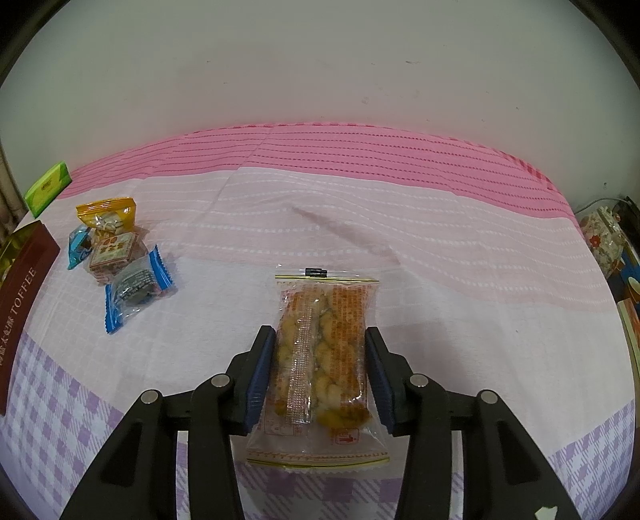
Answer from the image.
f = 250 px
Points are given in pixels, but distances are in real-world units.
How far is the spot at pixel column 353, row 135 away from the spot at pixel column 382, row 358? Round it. ~29 centimetres.
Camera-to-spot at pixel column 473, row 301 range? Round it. ~14 centimetres.
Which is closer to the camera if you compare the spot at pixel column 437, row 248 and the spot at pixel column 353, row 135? The spot at pixel column 437, row 248.
